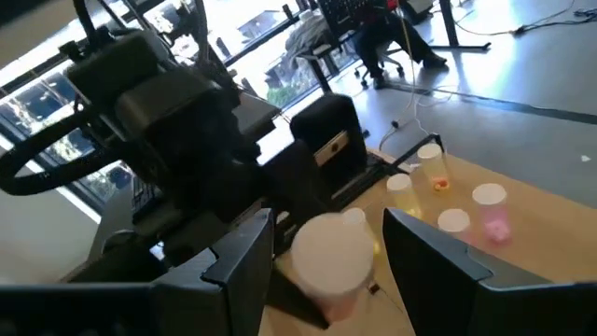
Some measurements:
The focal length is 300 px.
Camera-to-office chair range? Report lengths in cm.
308.1
